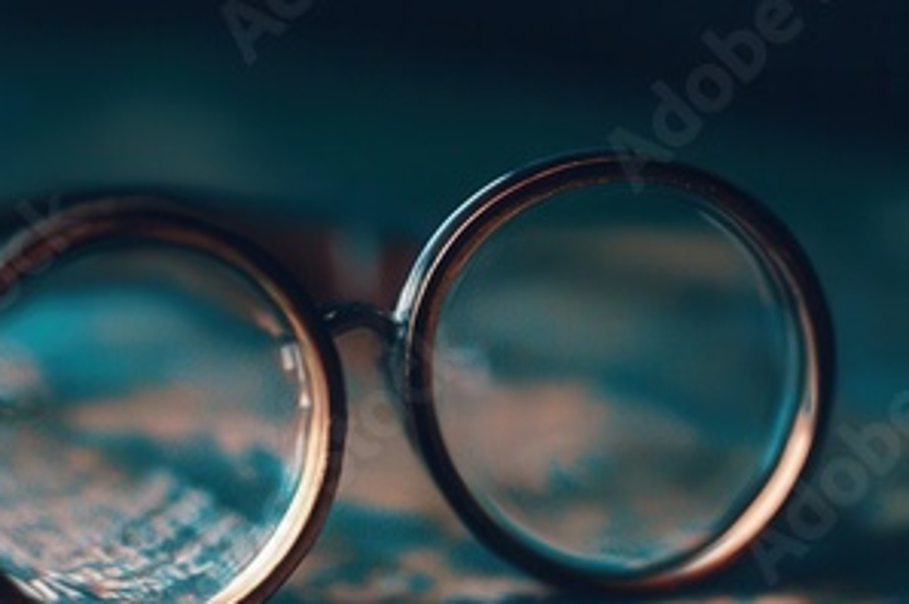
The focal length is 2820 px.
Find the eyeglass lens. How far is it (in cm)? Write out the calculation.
Position in the image: (614, 376)
Endpoints: (608, 575), (617, 187)
Apparent size = sqrt((617 - 608)^2 + (575 - 187)^2) = 388 px
True size ≈ 4.6 cm
Depth = focal length * true size / apparent size = 2820 * 4.6 / 388 = 33.4 cm
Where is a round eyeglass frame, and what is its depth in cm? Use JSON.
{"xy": [269, 254], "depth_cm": 30.2}
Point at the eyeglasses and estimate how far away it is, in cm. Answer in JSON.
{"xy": [236, 410], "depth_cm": 32.2}
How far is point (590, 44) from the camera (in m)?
0.418
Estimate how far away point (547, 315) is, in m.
0.346
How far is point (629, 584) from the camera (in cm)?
32.5
